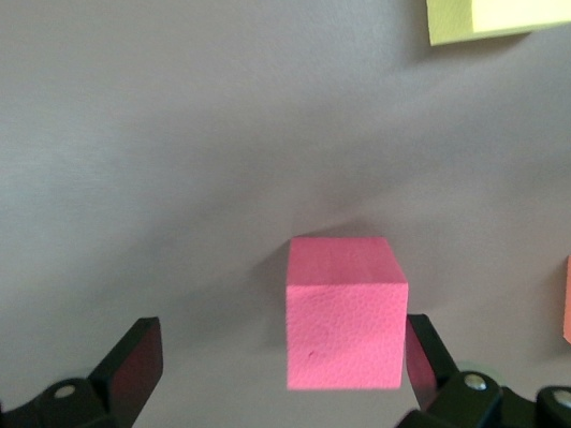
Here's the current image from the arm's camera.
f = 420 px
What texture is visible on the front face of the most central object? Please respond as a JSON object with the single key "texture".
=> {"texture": "finely dimpled"}
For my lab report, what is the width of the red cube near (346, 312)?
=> About 2.4 inches across.
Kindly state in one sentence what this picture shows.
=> The picture shows a pink block between the black fingers of a gripper on a grey surface, with parts of a yellow-green block and an orange object at the edges of the view.
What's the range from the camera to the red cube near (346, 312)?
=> Approximately 8.2 inches.
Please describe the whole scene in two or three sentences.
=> A bright pink block rests on a plain grey surface, between the two dark fingers of a gripper that enter from the bottom of the image. A pale yellow-green block is partly visible at the top right, and a sliver of an orange object appears at the right edge. Soft shadows fall across the surface.
